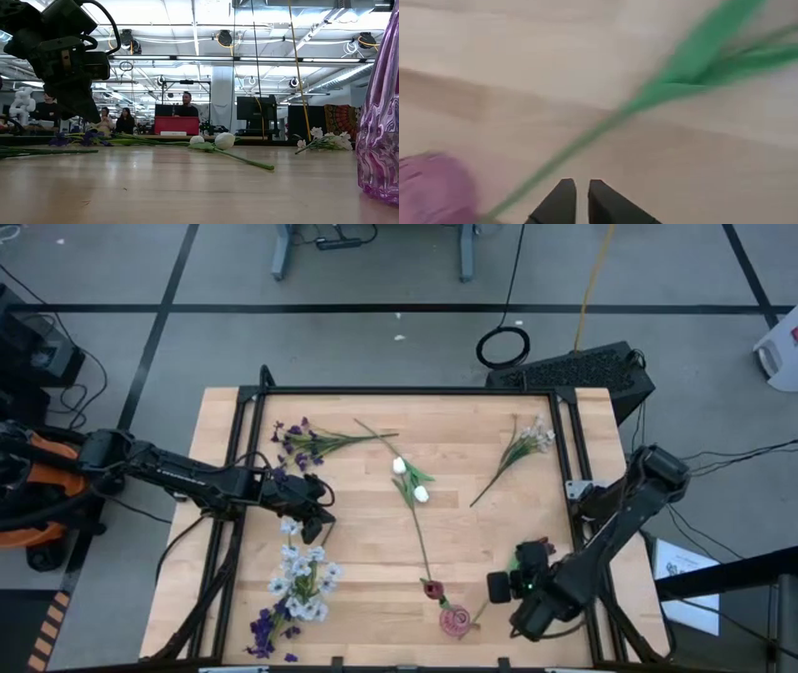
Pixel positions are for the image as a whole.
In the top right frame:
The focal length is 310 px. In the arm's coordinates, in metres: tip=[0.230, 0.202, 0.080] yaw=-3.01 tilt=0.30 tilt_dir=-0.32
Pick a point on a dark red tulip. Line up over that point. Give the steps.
Dark red tulip: at (695, 54)
Where the gripper would land: (608, 133)
Error right in the picture ≈ 0.047 m
Error up in the picture ≈ 0.048 m
Picture right, in the arm's axes = (cos(yaw), sin(yaw)) = (cos(-3.01), sin(-3.01)) = (-0.991, -0.131)
Picture up, in the arm's axes = (-sin(yaw), cos(yaw)) = (0.131, -0.991)
Move = error right × picture right + error up × picture up = 0.047 × (-0.991, -0.131) + 0.048 × (0.131, -0.991) = (-0.040, -0.054) m
New position = tip + move = (0.230, 0.202) + (-0.040, -0.054) = (0.190, 0.148) m
Length of the move = √((-0.040)² + (-0.054)²) = 0.067 m
Lined up before the move (within 0.02 m)? 0.067 ≥ 0.02, so no
